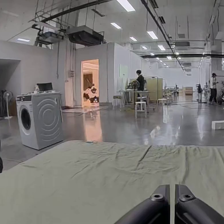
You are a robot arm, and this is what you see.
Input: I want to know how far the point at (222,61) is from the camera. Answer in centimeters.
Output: 585.6 cm.
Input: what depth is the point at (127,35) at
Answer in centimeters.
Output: 797.4 cm.
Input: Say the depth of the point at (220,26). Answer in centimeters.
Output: 536.2 cm.
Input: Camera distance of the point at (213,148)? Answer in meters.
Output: 0.833 m.
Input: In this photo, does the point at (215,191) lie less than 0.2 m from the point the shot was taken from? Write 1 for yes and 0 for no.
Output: 0
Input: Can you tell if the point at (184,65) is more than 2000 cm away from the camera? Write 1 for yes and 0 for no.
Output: 0
